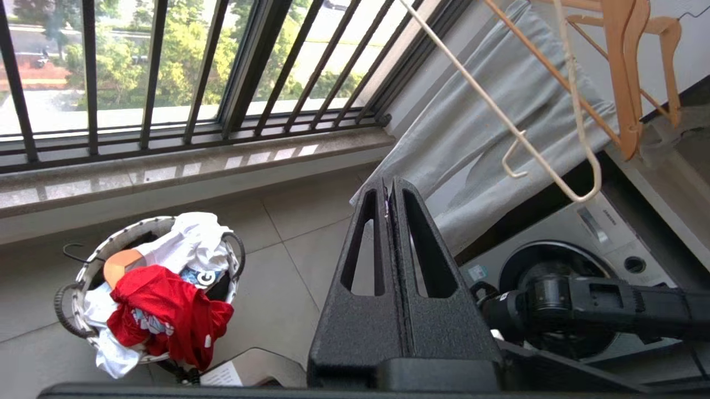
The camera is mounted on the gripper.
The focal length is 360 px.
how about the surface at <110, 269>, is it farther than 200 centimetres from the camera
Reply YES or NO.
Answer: NO
